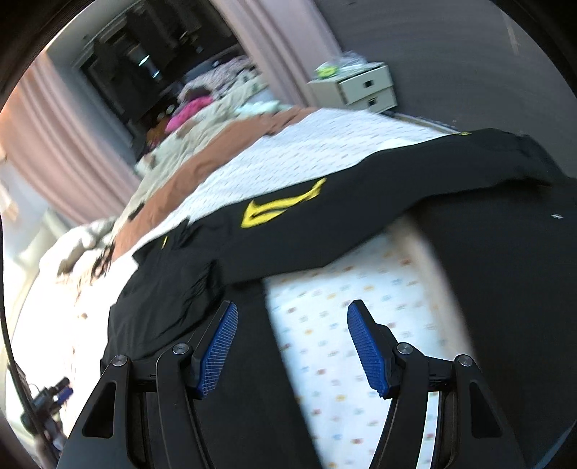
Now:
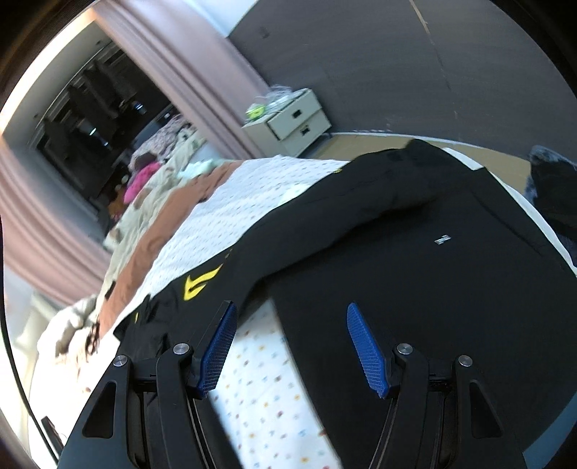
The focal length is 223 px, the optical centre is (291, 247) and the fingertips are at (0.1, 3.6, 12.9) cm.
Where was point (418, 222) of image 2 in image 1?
[527, 198]
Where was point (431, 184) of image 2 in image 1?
[549, 169]
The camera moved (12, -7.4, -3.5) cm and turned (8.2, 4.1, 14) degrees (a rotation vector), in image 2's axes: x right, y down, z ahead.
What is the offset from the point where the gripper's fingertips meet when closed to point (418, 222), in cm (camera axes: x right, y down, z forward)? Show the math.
Same point in image 1: (527, 198)
Lens distortion: too large to triangulate
Depth ~ 16.9 cm
Right of the camera ~ 11.0 cm
Down from the camera ~ -2.2 cm
From the fingertips = (right, down, depth) - fingertips = (11.0, -2.2, 16.9) - (0.1, 3.6, 12.9) = (10.9, -5.8, 4.0) cm
If I closed now, would that point be between the fingertips? no
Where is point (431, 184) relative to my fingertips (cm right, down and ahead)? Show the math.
Same point in image 1: (549, 169)
Lens distortion: too large to triangulate
Depth ~ 17.0 cm
Right of the camera ~ 12.9 cm
Down from the camera ~ -5.8 cm
From the fingertips = (right, down, depth) - fingertips = (12.9, -5.8, 17.0) - (0.1, 3.6, 12.9) = (12.8, -9.4, 4.1) cm
If I closed now, would that point be between the fingertips? no
